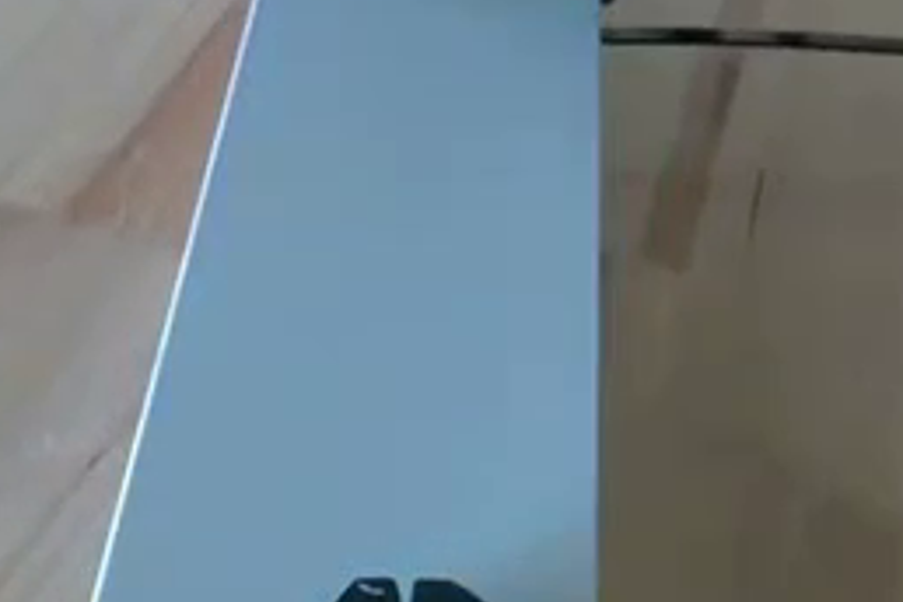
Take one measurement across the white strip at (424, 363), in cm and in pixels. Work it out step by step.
True size ~ 5.0 cm
Endpoints: (177, 297), (593, 409)
Size in the image = sqrt((593 - 177)**2 + (409 - 297)**2) = 431 px
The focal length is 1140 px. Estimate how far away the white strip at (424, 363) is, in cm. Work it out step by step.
Distance = focal length * true size / size in the image = 1140 * 5.0 / 431 = 13.2 cm
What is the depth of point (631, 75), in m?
0.26
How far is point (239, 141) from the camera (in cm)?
15.0
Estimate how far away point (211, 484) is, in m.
0.12
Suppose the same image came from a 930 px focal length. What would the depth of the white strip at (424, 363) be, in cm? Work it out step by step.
Distance = focal length * true size / size in the image = 930 * 5.0 / 431 = 10.8 cm
